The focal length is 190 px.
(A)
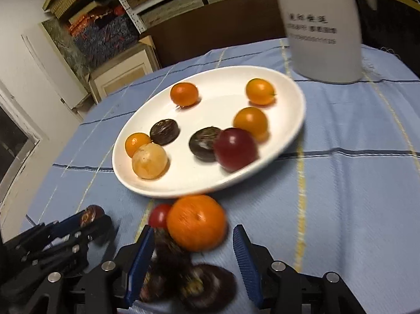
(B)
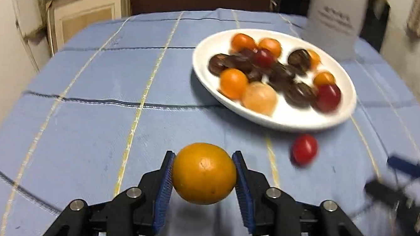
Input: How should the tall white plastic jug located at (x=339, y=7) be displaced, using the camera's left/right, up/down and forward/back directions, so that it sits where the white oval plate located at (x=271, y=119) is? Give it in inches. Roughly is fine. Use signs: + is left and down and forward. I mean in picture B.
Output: 9, 9, -4
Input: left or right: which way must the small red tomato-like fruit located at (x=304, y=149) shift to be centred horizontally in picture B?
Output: left
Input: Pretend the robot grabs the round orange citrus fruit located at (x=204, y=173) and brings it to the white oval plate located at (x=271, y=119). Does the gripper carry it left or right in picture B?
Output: right
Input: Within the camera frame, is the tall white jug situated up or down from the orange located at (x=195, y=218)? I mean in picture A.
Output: up
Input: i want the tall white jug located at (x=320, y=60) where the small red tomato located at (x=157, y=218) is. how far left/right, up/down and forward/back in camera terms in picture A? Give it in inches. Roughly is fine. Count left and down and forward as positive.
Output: 9, 8, -1
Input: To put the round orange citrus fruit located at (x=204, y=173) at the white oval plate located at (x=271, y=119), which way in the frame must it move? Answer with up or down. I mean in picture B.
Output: up
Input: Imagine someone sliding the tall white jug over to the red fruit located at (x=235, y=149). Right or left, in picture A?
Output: left
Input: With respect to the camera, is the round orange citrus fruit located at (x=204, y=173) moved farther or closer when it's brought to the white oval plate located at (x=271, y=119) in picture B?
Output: farther
